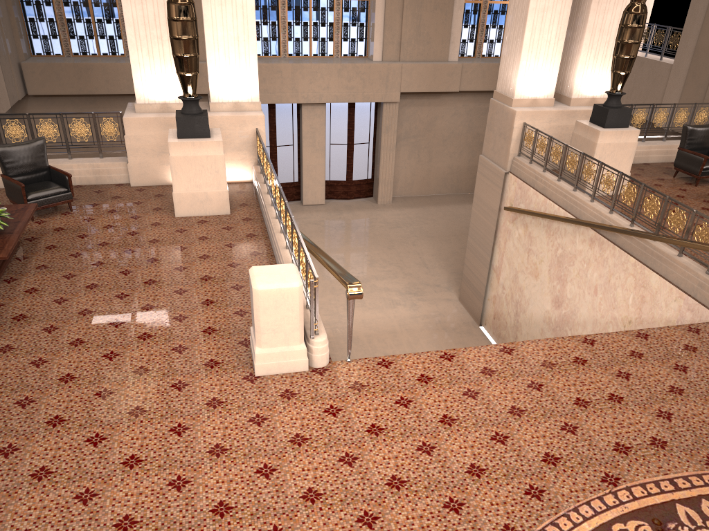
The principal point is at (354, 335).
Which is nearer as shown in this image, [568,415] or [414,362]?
[568,415]

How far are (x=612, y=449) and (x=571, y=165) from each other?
5410 mm

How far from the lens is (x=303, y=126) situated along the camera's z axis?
15.7m

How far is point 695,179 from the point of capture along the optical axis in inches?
397

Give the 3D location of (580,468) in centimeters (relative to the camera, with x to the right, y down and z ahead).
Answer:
(156, 92, 422)

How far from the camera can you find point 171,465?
4.11 metres

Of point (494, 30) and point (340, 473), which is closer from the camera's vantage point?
point (340, 473)

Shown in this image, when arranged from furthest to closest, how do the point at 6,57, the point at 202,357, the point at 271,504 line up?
the point at 6,57 → the point at 202,357 → the point at 271,504

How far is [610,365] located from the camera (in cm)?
532

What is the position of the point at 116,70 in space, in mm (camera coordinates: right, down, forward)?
(-5446, -6066, 13967)

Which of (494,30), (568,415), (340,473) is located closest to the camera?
(340,473)

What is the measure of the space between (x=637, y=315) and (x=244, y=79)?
244 inches

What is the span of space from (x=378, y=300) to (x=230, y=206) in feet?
15.6

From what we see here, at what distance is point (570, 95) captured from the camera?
1005cm

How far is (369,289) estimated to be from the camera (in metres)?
12.8

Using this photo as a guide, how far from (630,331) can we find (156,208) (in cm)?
600

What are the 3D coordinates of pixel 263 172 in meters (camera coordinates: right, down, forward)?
(-1.25, -2.24, 8.38)

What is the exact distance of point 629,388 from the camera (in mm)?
5035

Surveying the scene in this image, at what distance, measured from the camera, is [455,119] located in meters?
17.0

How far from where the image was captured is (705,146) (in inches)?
390

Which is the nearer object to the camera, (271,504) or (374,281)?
(271,504)

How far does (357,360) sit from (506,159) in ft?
20.6

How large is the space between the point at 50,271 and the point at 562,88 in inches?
333
